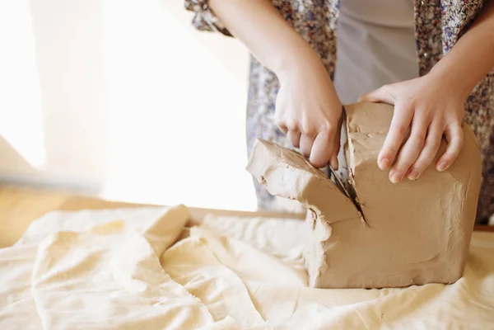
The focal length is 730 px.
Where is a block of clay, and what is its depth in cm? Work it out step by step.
Pixel: (377, 209)
Edge pixels: (247, 169), (469, 235)
Span in pixels = sqrt((469 - 247)^2 + (235 - 169)^2) = 232 px
Actual span ≈ 33.0 cm
Depth = focal length * actual span / span in pixels = 730 * 33.0 / 232 = 103.8 cm
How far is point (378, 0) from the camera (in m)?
1.316
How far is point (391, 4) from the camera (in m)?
1.316
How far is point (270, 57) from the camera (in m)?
1.131
